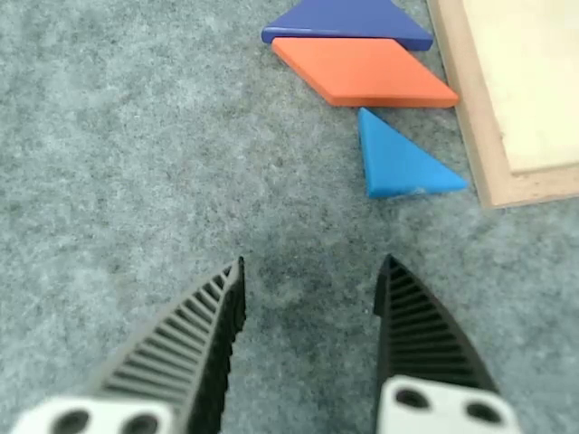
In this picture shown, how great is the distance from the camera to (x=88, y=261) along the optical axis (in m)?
0.151

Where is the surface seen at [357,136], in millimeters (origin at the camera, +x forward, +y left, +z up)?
(159, -27, 33)

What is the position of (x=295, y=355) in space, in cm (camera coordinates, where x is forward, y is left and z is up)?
(14.2, -0.2, -4.7)

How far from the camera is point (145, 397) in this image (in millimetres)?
79

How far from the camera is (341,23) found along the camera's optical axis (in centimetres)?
16.1

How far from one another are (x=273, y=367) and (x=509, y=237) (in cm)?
9.7

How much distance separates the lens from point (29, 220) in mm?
155

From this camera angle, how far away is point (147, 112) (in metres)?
0.164

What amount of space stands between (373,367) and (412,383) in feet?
0.222

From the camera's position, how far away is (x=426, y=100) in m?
0.155

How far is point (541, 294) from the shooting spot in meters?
0.144

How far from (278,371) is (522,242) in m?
0.099

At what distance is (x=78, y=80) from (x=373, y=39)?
12.0cm

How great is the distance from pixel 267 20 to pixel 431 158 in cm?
9.0

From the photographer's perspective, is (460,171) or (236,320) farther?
(460,171)

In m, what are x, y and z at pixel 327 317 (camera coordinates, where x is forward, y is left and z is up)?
(0.144, -0.014, -0.034)

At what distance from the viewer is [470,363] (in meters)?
0.085

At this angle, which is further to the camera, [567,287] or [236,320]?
[567,287]

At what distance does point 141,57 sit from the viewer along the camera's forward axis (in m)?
0.169

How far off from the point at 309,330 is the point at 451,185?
0.071 m
